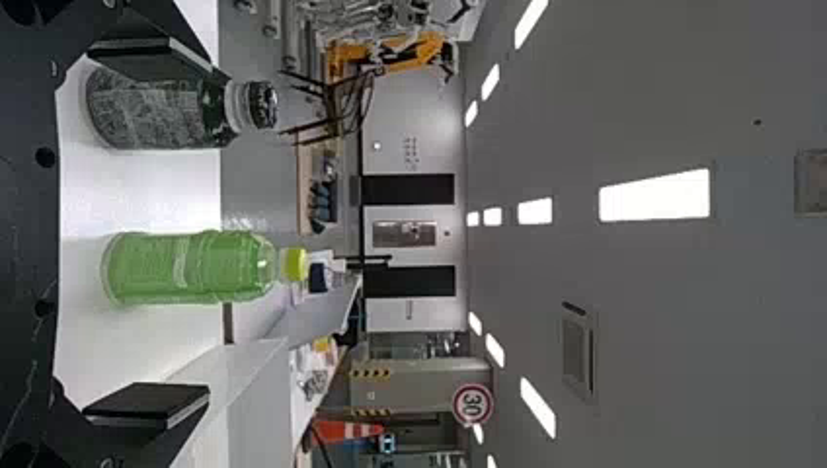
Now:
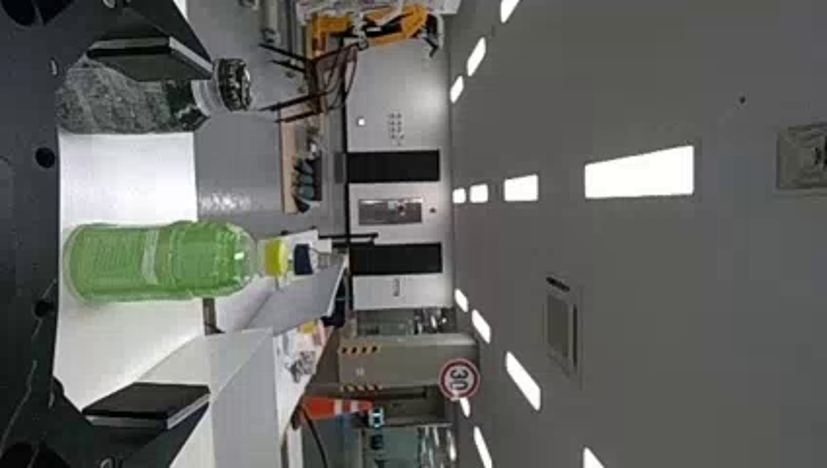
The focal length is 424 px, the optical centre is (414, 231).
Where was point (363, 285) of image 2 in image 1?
[376, 307]
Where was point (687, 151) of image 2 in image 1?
[702, 174]
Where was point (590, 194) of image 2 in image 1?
[604, 217]
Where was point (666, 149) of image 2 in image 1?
[680, 172]
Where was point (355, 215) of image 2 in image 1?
[370, 237]
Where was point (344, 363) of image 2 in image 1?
[355, 387]
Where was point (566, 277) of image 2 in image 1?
[582, 302]
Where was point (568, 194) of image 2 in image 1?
[583, 217]
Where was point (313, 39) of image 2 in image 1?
[331, 66]
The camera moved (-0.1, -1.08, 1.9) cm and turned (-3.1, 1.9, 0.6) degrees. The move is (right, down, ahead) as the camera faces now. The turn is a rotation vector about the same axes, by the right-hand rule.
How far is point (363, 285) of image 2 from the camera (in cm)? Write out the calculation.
In image 1: (376, 307)
Lens distortion: small
Without the rotation = (376, 307) rotated by (3.1, -1.9, -0.6) degrees = (363, 284)
Disparity in y = 284 - 285 = -1 px, too small to triangulate
Estimated depth ≈ 712.9 cm
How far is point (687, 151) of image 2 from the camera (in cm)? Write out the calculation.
In image 1: (702, 174)
Lens distortion: small
Without the rotation = (702, 174) rotated by (3.1, -1.9, -0.6) degrees = (684, 149)
Disparity in x = 684 - 687 = -3 px, too small to triangulate
Estimated depth ≈ 213.6 cm
